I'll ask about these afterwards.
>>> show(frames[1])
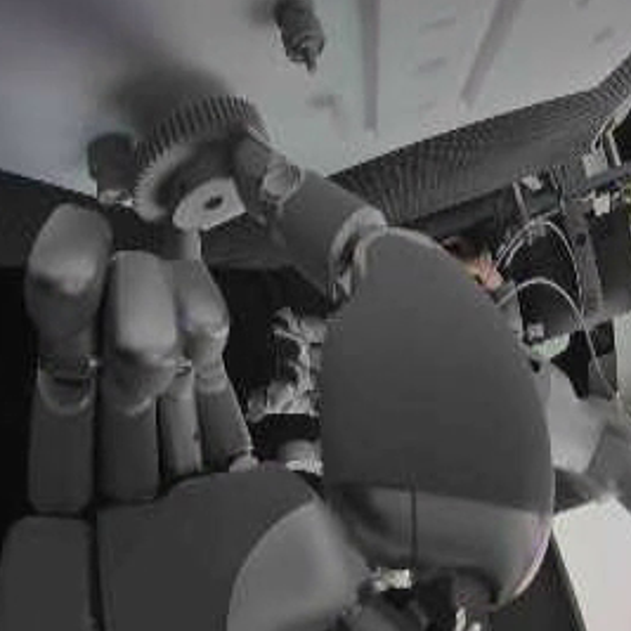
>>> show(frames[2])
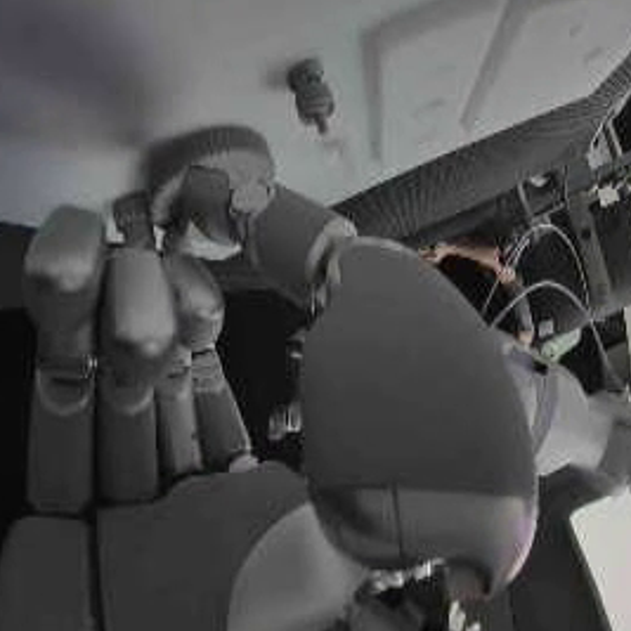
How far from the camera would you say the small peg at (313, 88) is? 0.098 meters
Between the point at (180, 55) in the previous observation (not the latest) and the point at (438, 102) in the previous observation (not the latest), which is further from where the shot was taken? the point at (438, 102) in the previous observation (not the latest)
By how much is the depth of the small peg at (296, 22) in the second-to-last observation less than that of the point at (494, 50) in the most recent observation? 0.036 meters
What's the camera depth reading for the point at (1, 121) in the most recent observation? 0.056 meters
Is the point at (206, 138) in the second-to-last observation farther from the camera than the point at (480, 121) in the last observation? no
